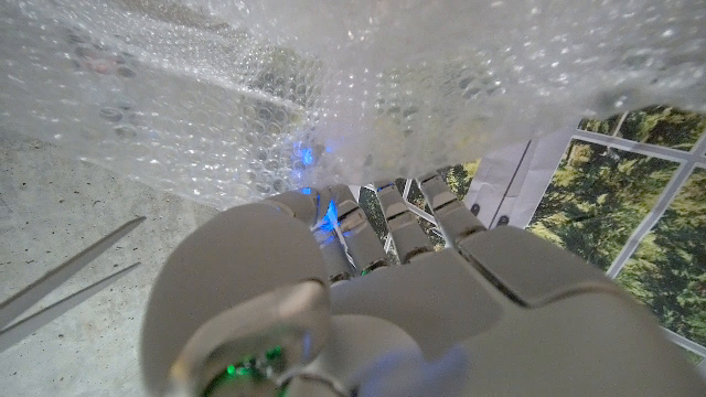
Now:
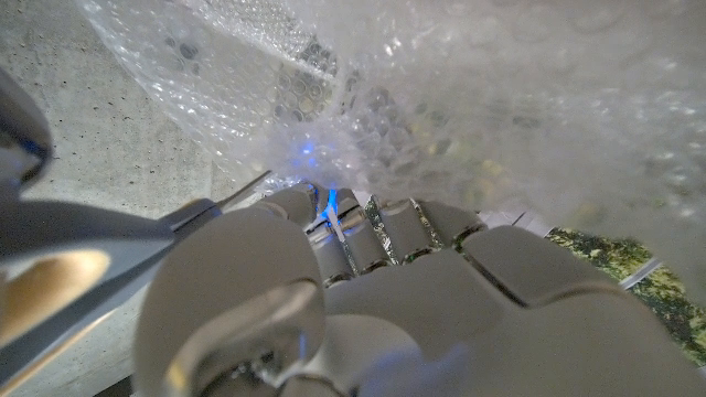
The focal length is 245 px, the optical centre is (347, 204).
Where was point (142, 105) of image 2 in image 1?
[110, 185]
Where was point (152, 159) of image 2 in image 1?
[133, 236]
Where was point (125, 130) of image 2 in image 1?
[97, 214]
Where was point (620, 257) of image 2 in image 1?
[631, 195]
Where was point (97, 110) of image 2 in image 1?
[64, 203]
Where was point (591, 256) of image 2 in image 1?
[599, 203]
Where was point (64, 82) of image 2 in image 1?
[23, 183]
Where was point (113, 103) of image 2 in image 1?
[79, 191]
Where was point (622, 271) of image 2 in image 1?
[639, 210]
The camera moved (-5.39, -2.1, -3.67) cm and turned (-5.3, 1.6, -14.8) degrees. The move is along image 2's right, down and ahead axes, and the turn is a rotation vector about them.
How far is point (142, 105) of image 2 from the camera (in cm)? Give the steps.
In image 1: (110, 185)
Lens distortion: small, but non-square pixels can throw off triangulation
Depth ≈ 63.3 cm
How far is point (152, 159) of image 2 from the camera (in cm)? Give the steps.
In image 1: (133, 236)
Lens distortion: small
With the camera's turn undone = (133, 236) rotated by (5.3, -1.6, 14.8) degrees = (122, 156)
Parallax in x = 122 − 152 = -30 px
Pixels from centre = 122 − 347 = -225 px
Depth = (focal length × move right − pixels from centre × move ahead) / parallax = (245 × (-5.39) − (-225) × (-3.67)) / (-30) = (-1320.55 − 825.75) / (-30) = -2146.3 / (-30) = 71.5 cm
